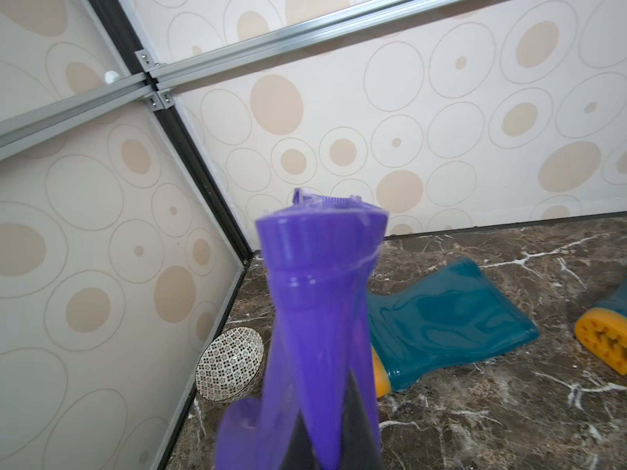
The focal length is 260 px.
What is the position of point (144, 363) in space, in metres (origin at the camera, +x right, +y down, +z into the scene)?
(-0.285, 0.204, 0.463)

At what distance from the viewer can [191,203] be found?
61.3 cm

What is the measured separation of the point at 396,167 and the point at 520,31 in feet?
0.898

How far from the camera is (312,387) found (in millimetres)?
64

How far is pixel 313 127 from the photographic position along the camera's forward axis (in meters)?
0.535

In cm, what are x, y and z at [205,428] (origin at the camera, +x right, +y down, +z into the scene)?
(-17.3, 29.1, 43.3)

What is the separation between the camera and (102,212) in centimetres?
42.7

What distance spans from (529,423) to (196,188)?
0.708m

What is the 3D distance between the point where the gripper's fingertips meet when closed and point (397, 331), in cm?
34.9

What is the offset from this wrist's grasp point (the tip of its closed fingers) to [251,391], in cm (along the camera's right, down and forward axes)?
(-10.6, 19.3, 34.7)

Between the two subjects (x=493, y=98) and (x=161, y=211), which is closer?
(x=493, y=98)

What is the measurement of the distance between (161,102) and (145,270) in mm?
296

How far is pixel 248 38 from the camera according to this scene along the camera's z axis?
17.98 inches

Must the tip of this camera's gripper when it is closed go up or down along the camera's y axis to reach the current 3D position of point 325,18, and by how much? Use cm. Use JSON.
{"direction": "up", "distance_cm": 35.6}

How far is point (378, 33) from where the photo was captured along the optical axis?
0.422 m

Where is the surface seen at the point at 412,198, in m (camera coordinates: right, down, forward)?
(0.233, -0.080, 0.601)

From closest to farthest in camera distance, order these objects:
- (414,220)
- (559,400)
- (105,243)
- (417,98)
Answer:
(559,400), (105,243), (417,98), (414,220)

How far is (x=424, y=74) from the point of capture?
44.7 centimetres

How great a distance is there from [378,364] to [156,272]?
422mm

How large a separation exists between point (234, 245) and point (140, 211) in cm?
27.2

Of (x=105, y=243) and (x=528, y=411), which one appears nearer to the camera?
(x=528, y=411)

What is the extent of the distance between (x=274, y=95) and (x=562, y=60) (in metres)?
0.489

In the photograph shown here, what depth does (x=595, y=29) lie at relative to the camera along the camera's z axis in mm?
373

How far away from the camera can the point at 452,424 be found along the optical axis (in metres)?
0.344

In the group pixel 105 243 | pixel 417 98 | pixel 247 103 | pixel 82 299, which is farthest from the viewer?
pixel 247 103

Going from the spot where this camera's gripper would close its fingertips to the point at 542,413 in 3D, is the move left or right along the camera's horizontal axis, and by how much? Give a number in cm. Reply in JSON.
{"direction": "right", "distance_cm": 29.4}
